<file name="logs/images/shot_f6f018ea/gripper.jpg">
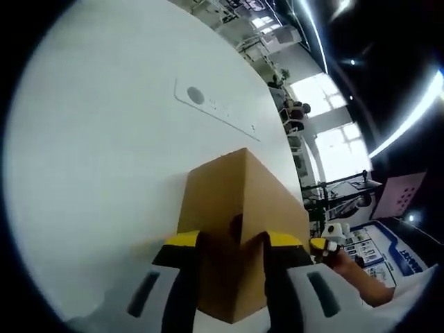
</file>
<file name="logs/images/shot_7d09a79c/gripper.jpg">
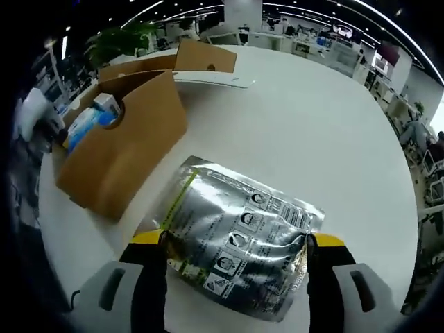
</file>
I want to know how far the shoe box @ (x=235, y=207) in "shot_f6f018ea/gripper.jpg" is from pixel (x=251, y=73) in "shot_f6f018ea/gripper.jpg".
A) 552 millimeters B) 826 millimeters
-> B
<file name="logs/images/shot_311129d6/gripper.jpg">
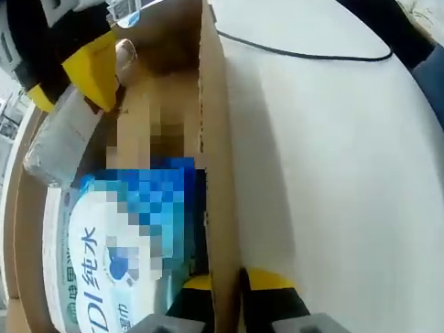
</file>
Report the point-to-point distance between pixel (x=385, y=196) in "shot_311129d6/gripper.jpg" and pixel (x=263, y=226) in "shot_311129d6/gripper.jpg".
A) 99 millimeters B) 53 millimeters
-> A
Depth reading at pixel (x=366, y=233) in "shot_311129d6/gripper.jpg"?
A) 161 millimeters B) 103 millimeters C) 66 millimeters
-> B
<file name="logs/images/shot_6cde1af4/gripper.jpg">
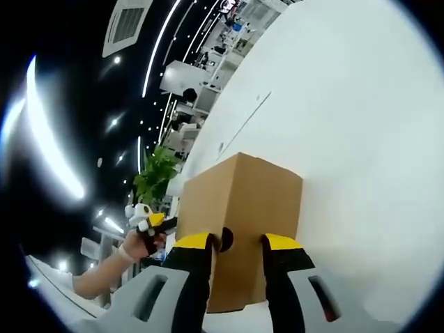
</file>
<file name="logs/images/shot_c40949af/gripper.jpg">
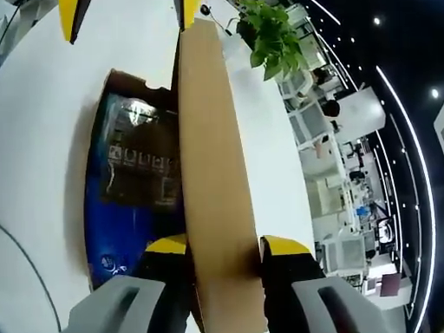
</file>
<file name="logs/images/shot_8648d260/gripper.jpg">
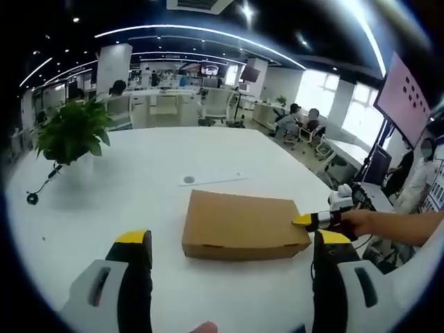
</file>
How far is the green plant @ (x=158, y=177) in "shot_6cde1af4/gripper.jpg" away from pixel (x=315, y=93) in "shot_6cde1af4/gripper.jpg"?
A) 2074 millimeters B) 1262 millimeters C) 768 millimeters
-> C
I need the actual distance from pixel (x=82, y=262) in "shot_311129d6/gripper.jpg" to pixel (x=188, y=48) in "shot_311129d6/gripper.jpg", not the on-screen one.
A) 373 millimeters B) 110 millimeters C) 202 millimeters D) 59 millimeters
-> C
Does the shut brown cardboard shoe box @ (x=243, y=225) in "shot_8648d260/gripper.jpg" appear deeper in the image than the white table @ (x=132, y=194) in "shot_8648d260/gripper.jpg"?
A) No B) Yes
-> A
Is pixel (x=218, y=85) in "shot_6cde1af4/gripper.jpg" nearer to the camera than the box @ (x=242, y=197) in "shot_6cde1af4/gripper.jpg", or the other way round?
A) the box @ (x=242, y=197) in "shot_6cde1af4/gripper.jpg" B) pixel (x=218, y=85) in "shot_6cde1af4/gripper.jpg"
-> A
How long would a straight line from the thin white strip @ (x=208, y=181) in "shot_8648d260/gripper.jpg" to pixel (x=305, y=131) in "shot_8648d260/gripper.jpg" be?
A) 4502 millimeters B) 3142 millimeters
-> B
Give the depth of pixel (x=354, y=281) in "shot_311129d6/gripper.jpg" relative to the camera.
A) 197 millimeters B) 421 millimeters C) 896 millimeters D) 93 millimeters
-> D
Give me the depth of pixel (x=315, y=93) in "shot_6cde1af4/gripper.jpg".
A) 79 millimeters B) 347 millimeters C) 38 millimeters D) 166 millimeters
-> D
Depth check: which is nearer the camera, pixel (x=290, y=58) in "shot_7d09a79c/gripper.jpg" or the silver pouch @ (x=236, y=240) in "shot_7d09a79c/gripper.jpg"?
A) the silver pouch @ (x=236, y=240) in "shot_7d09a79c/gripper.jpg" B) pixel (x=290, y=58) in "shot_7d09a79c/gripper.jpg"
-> A
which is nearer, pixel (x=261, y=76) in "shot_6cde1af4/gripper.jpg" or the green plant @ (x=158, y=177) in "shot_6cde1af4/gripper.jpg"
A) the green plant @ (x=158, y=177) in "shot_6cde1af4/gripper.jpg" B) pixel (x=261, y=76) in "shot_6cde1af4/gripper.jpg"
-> B
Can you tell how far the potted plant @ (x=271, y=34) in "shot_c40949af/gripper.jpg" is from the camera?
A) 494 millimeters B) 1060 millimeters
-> A
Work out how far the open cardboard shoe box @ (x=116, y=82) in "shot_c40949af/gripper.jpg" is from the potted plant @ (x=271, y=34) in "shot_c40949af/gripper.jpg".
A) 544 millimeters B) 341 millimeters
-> A
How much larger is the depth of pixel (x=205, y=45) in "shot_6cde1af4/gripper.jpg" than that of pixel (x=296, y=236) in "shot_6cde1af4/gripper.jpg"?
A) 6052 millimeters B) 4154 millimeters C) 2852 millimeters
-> B
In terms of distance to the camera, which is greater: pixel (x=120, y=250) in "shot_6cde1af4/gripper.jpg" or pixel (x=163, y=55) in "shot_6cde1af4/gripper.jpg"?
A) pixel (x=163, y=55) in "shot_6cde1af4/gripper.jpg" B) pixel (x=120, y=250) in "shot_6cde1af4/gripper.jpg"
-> A
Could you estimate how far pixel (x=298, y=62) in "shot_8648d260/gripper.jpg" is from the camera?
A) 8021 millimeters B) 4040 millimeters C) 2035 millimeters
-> B
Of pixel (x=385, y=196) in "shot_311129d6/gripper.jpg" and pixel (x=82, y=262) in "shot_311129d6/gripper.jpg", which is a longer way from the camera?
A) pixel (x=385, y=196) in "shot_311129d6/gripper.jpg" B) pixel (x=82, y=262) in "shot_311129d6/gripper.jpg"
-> A
